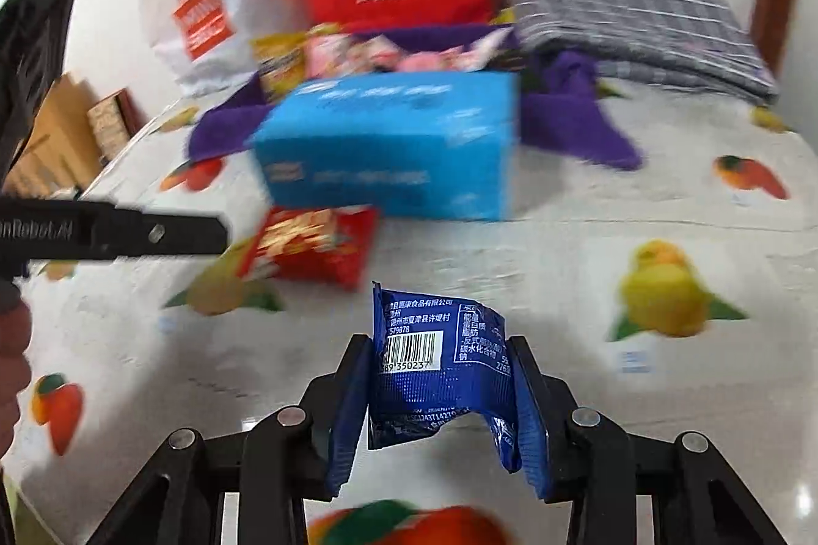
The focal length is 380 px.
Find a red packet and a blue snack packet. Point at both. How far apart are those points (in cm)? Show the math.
Red packet: at (324, 245), depth ≈ 18.3 cm
Blue snack packet: at (439, 350), depth ≈ 10.3 cm
Difference across the image ≈ 6.5 cm
Depth difference = 18.3 − 10.3 = 8.0 cm
Total distance = √(difference across the image² + depth difference²) = √(6.5² + 8.0²) = 10.3 cm
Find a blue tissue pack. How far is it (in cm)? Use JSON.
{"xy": [402, 143], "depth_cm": 18.8}
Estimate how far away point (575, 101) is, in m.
0.237
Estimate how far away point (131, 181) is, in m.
0.310
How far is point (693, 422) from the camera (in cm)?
12.2
